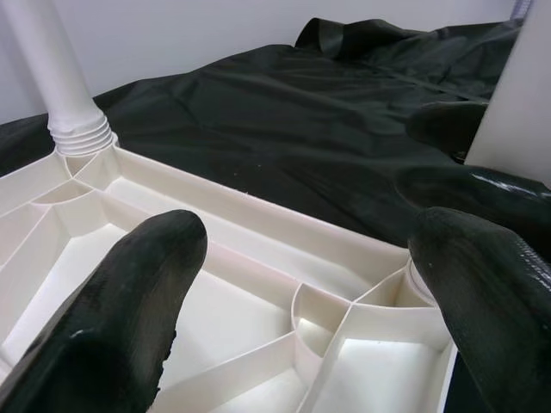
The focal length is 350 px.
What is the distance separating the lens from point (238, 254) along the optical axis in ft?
0.764

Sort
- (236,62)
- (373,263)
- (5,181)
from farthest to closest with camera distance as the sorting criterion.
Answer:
(236,62) → (5,181) → (373,263)

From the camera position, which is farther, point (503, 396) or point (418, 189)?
point (418, 189)

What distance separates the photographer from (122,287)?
0.063 m

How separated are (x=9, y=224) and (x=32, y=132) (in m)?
0.210

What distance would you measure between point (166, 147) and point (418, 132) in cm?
30.2

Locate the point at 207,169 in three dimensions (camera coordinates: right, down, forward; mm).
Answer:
(-75, -36, 366)

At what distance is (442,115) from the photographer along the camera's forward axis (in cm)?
16.6

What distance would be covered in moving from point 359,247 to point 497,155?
0.361 ft

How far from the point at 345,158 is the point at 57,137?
0.274m

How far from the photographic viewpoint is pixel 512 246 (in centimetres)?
7.1

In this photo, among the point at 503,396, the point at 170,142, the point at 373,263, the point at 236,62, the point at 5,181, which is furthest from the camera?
the point at 236,62

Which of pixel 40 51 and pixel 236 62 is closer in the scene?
pixel 40 51

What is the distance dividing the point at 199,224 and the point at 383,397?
143 millimetres

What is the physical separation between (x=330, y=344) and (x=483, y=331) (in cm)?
12.5

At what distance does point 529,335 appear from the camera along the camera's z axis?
2.34 inches

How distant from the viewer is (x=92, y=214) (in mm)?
289

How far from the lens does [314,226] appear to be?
0.813 feet

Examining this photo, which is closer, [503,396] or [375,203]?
[503,396]

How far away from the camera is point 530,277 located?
6.3 centimetres

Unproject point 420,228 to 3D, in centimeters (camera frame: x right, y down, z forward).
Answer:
(3.7, 0.6, 9.5)

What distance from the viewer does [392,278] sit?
0.661 ft

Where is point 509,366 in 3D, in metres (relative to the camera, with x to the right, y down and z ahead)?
(0.041, 0.029, 0.064)
